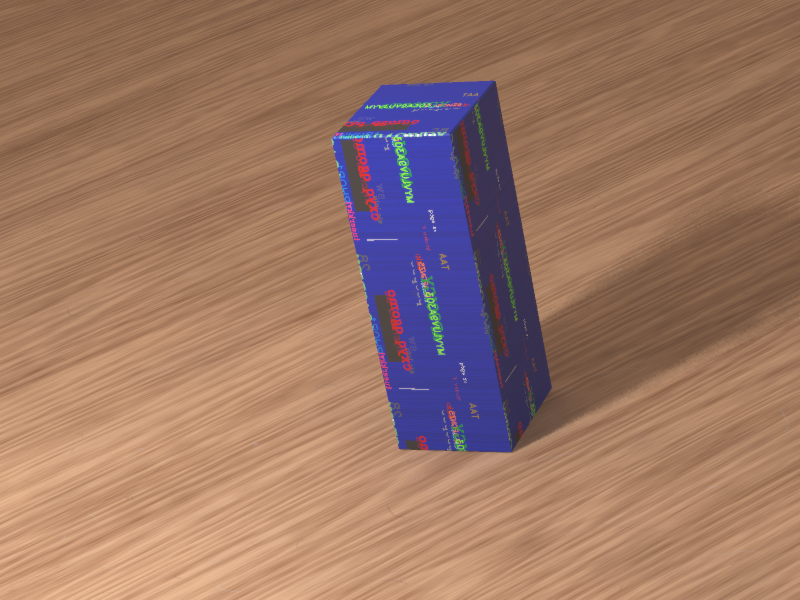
Q1. Which would the camera see as farther away: the box near 444,265 or the spot at pixel 154,329? Answer in JSON.
A1. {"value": "spot at pixel 154,329"}

Q2. Tell me the distance from the viewpoint to the spot at pixel 496,371. Measure in feet. Answer in JSON.
A2. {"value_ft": 4.2}

Q3. What distance is there between the box near 444,265 and the spot at pixel 496,371 in feet? Answer in JSON.
A3. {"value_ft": 0.2}

Q4. Which of the spot at pixel 374,289 or the spot at pixel 454,34 is the shorter distance from the camera? Answer in JSON.
A4. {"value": "spot at pixel 374,289"}

Q5. please estimate depth for the spot at pixel 294,214
Measure in feet. Answer in JSON.
A5. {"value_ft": 5.5}

Q6. what is distance of the spot at pixel 435,268 to the camera
Measure in feet. Answer in JSON.
A6. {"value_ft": 4.1}

